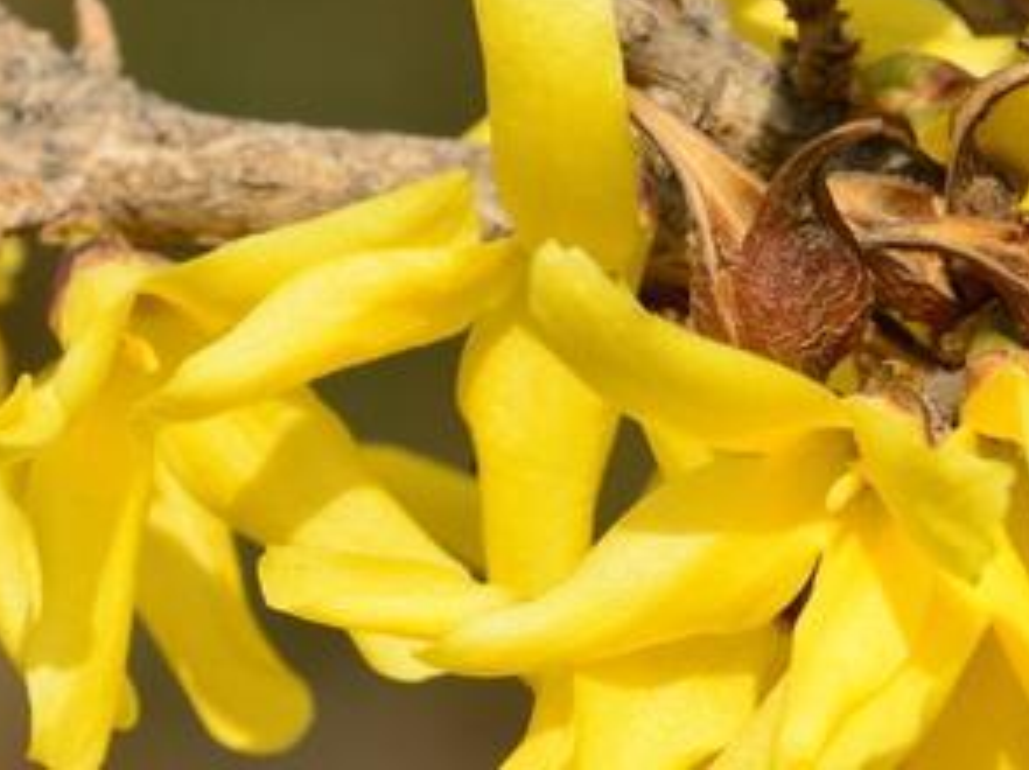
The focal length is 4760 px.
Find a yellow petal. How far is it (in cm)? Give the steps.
Pixel: (670, 568)
Edges: (446, 666), (841, 470)
Apparent size = √((841 − 446)² + (666 − 470)²) = 441 px
Physical size ≈ 1.7 cm
Depth = focal length × physical size ÷ apparent size = 4760 × 1.7 ÷ 441 = 18.3 cm
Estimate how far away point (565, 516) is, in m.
0.20
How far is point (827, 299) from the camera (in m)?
0.19
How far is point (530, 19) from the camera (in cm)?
18.5
